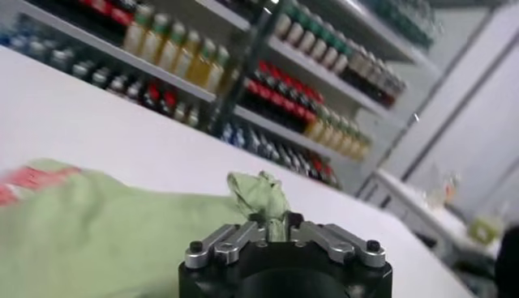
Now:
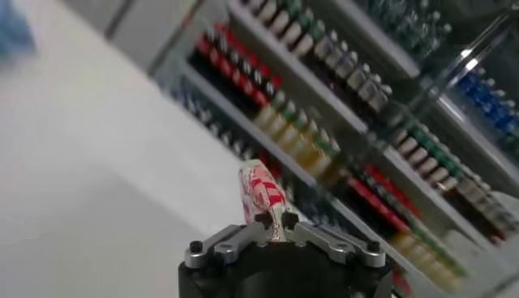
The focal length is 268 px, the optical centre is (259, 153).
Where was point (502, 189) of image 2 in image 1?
[389, 58]
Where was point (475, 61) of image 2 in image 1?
out of view
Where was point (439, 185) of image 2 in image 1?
[333, 66]
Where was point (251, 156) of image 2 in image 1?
[140, 90]
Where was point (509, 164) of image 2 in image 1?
[387, 30]
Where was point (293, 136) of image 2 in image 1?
[174, 52]
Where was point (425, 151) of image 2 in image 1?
[312, 35]
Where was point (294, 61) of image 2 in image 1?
out of view
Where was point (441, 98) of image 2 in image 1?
out of view
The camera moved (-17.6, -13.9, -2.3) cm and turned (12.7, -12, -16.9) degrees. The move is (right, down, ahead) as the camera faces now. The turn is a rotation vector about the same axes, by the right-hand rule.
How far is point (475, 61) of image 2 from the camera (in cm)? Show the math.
In image 1: out of view, so can't triangulate
Depth by eye ~ 109.4 cm
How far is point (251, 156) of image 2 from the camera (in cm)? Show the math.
In image 1: (140, 90)
Lens distortion: small
Corrected for the turn = (140, 90) rotated by (-12.7, 12, 16.9) degrees = (217, 131)
Disparity in x = 217 - 251 = -34 px
Pixels from centre = 217 - 259 = -42 px
Depth = (focal length * move right - pixels from centre * move ahead) / disparity = (268 * (-17.6) - (-42) * (-2.3)) / (-34) = (-4716.8 - 96.6) / (-34) = -4813.4 / (-34) = 141.6 cm
